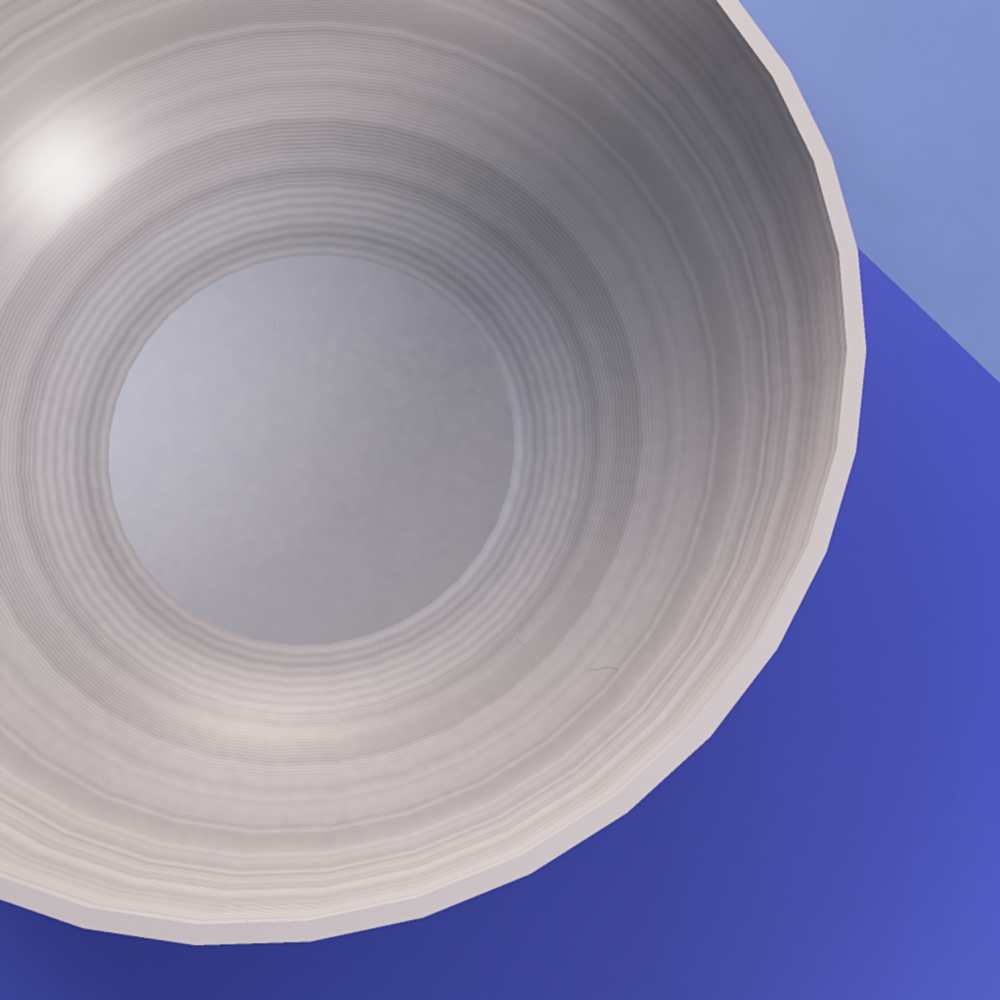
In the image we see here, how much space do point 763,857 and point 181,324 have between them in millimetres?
153

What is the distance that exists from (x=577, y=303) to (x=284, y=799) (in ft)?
0.363

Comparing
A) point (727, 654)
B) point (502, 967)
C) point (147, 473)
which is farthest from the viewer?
point (147, 473)

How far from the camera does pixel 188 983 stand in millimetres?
345

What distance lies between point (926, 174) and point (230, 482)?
0.443 metres

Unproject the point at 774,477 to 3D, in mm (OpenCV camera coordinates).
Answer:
(46, -4, 319)

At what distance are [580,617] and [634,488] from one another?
0.027 metres

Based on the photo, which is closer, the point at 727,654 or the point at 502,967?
the point at 727,654

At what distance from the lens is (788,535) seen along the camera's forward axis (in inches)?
11.95

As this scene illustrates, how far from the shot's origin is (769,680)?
1.169 feet

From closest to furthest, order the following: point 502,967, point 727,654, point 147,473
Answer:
point 727,654
point 502,967
point 147,473

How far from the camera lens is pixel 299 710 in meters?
0.350

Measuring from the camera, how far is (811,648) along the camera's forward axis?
14.08 inches

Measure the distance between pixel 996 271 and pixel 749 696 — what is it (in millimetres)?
410

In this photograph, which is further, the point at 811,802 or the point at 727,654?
the point at 811,802

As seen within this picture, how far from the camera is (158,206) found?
37.5 centimetres

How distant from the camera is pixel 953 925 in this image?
1.126 feet

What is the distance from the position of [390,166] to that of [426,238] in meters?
0.016

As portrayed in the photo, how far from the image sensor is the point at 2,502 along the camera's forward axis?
1.176 ft

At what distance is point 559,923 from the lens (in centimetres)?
34.6

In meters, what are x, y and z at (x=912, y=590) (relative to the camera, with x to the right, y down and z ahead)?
(0.079, 0.017, 0.360)

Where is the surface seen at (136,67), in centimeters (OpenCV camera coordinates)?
(-7.0, -8.3, 36.3)
